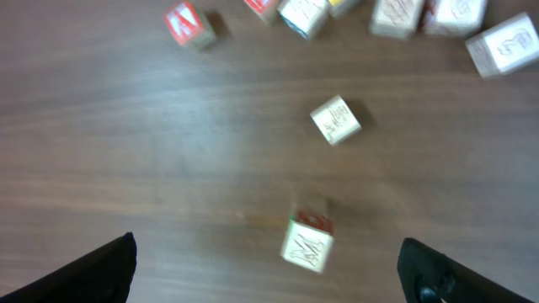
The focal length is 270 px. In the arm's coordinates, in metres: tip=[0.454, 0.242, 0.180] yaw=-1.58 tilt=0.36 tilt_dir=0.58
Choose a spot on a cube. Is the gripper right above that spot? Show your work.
Cube: pixel (504, 47)
Going straight down, the gripper lands at: (306, 161)
Offset right in the image ≈ 0.148 m
Offset up in the image ≈ 0.098 m
Image right, in the arm's axes = (cos(yaw), sin(yaw)) = (cos(-1.58), sin(-1.58)) = (-0.009, -1.000)
Image up, in the arm's axes = (-sin(yaw), cos(yaw)) = (1.000, -0.009)
Move = offset right × image right + offset up × image up = 0.148 × (-0.009, -1.000) + 0.098 × (1.000, -0.009) = (0.097, -0.149) m
Goal = tip + move = (0.454, 0.242) + (0.097, -0.149) = (0.551, 0.093) m
Length of the move = √(0.097² + (-0.149)²) = 0.178 m
Lined up (within 0.02 m)? 0.178 ≥ 0.02, so no
